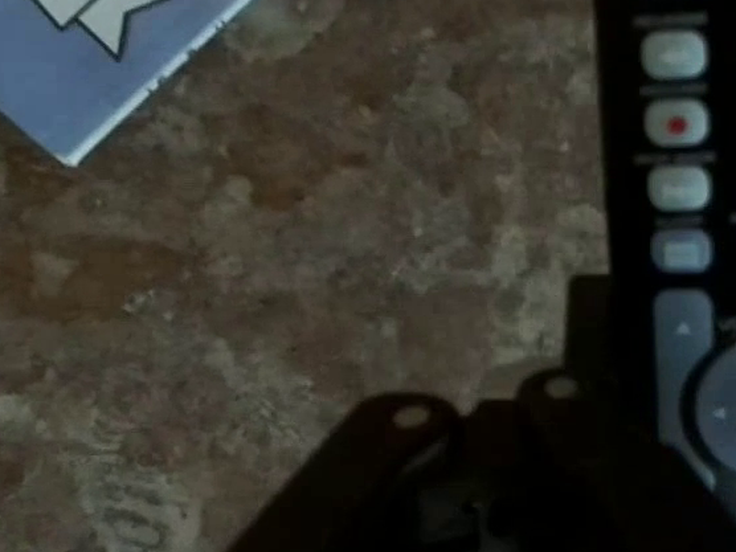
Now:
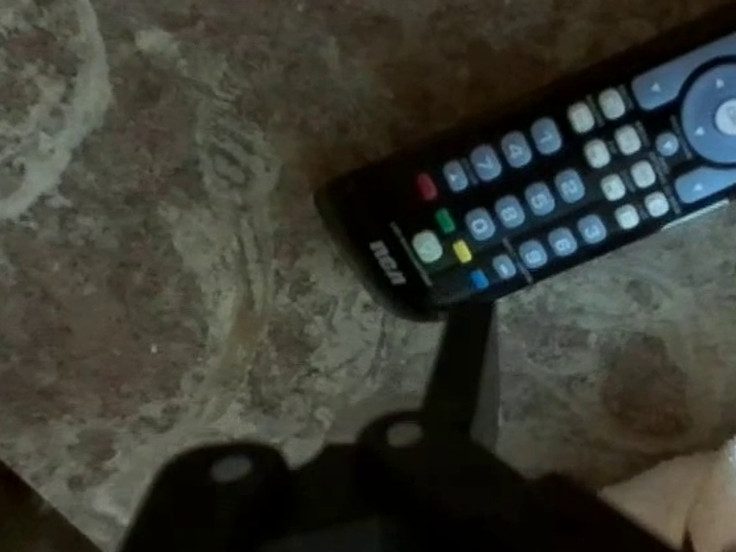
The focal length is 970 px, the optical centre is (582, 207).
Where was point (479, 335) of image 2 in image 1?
on the gripper
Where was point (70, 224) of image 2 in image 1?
out of view
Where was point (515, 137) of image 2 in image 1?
hidden
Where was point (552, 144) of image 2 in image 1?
hidden
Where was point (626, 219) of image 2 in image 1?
hidden
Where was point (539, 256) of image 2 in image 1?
hidden
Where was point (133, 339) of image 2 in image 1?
out of view
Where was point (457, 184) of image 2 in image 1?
hidden
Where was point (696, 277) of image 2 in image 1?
hidden
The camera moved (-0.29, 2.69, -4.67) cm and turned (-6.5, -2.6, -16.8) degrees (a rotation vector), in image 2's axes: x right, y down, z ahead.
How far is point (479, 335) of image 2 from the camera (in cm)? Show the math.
In image 1: it moves with the camera, so can't triangulate
Estimated depth ≈ 14.4 cm
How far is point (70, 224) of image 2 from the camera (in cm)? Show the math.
In image 1: out of view, so can't triangulate
Estimated depth ≈ 27.1 cm
